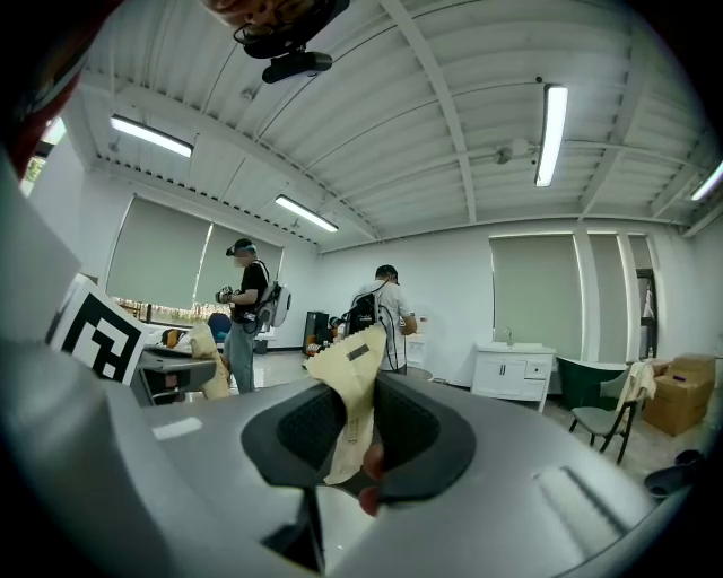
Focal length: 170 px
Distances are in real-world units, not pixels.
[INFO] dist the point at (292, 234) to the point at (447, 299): 367.9 centimeters
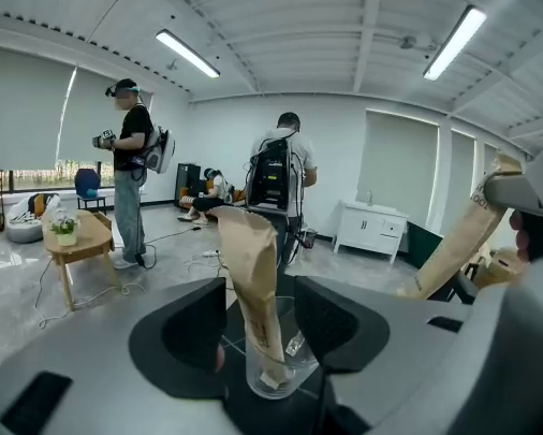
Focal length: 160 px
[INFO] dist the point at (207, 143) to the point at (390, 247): 408.2 centimeters
